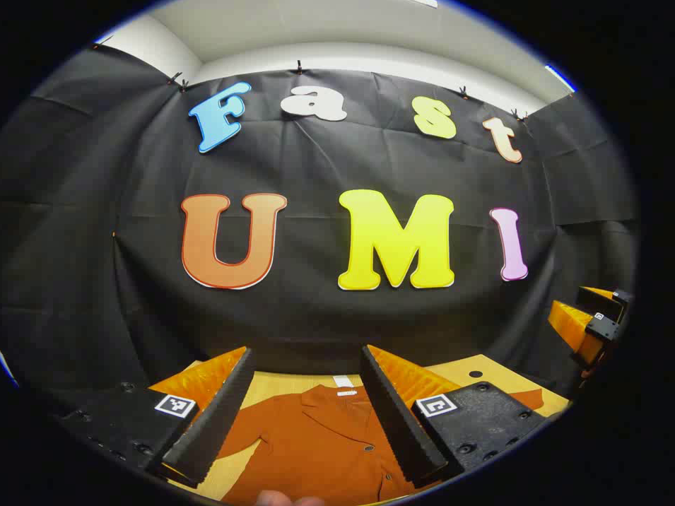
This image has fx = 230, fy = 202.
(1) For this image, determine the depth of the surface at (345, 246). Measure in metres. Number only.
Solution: 0.474
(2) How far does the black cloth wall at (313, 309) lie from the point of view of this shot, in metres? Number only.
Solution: 0.461
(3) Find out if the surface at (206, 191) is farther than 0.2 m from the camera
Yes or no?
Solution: yes
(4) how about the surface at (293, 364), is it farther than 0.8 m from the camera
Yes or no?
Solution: no
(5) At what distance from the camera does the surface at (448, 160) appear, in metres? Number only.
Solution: 0.530
